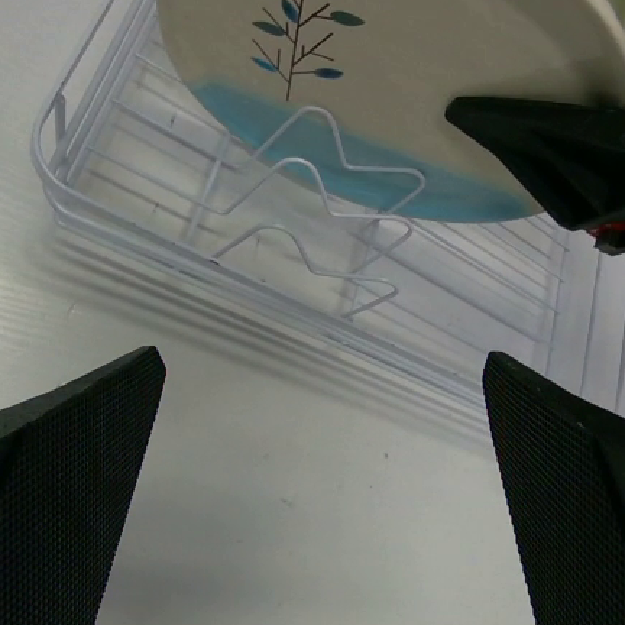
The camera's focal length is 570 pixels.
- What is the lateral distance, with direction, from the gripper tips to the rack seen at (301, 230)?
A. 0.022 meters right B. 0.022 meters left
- B.
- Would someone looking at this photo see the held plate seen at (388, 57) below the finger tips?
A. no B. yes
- A.
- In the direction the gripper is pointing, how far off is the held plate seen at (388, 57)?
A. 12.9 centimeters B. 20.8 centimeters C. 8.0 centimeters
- A.
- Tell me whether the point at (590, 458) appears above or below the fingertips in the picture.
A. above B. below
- B.
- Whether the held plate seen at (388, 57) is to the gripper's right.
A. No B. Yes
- B.
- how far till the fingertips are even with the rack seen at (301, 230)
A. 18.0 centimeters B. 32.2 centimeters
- A.
